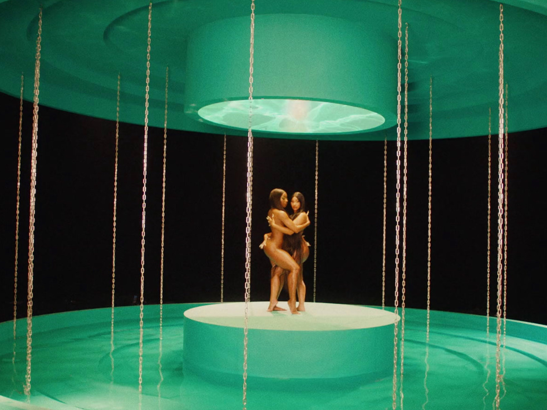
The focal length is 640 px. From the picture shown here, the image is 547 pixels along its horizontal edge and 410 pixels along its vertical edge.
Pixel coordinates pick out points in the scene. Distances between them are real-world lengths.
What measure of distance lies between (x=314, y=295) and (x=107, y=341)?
5.57 metres

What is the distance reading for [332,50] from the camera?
6.96 metres

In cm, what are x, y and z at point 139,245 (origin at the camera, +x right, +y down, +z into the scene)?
(-292, 89, 1395)

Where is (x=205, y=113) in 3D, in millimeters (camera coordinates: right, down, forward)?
(-919, -1228, 8595)

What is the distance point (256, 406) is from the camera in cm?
624

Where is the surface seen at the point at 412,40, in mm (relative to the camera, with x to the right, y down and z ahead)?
(1670, -1978, 7618)

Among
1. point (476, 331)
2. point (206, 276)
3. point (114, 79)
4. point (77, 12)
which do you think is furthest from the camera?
point (206, 276)

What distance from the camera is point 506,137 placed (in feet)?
36.1

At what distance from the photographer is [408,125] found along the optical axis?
11.9 m

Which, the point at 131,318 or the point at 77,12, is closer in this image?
the point at 77,12

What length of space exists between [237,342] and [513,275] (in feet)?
25.8

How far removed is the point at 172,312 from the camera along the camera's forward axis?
12.9 meters

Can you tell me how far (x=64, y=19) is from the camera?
6.86 m

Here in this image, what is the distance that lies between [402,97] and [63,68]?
4.97 m

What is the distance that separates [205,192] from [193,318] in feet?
22.2

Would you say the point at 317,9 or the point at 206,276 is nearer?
the point at 317,9

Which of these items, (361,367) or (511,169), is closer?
(361,367)

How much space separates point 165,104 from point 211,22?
3.93 meters

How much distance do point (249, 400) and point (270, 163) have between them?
8.98 metres

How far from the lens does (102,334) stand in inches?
407

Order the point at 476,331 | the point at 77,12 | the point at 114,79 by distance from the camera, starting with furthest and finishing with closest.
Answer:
the point at 476,331 → the point at 114,79 → the point at 77,12

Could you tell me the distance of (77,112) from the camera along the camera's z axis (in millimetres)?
10295

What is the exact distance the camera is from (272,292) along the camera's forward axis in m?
9.27
